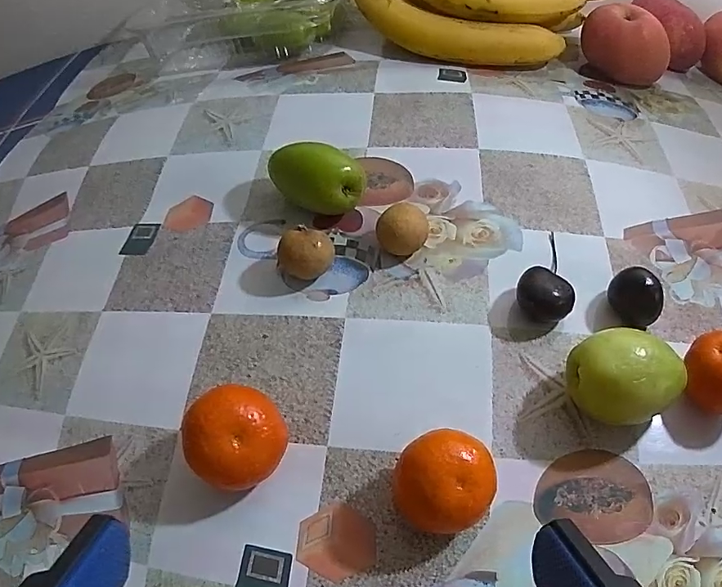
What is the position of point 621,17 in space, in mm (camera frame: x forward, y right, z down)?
(309, 200, -221)

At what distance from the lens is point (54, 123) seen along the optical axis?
0.380 metres

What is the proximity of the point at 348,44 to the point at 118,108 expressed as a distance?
200mm

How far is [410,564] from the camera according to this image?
0.163 m

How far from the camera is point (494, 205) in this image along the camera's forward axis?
0.266 meters

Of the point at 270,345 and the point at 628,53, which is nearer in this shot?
the point at 270,345

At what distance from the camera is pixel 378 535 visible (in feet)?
0.562

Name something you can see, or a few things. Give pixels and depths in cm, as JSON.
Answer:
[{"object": "table", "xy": [236, 337], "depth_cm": 22.9}]

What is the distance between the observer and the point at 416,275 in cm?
24.2

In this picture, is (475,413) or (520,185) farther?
(520,185)

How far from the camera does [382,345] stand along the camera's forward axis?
221 mm

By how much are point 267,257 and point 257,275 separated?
0.039 ft

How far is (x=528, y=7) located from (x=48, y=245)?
0.377 m

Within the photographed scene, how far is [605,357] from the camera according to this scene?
0.173 metres

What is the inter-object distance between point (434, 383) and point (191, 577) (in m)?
0.128

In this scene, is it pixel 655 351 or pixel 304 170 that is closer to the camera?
pixel 655 351

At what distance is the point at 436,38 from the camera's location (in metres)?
0.342

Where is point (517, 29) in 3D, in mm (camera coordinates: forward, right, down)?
(332, 120, -204)
